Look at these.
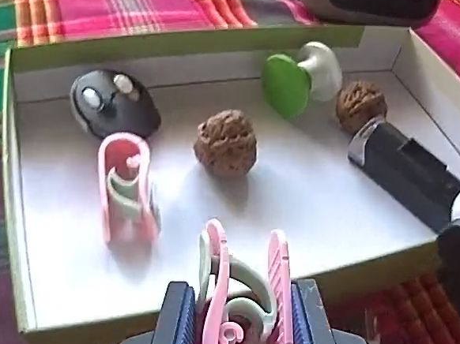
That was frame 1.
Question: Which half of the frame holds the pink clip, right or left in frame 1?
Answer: Left

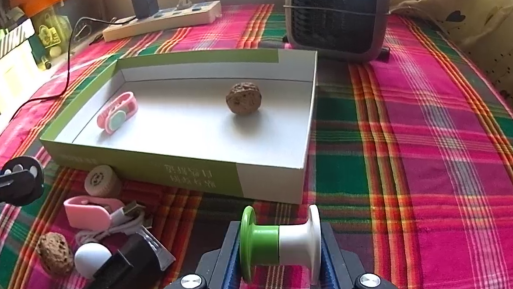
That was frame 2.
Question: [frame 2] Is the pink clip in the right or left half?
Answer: Left

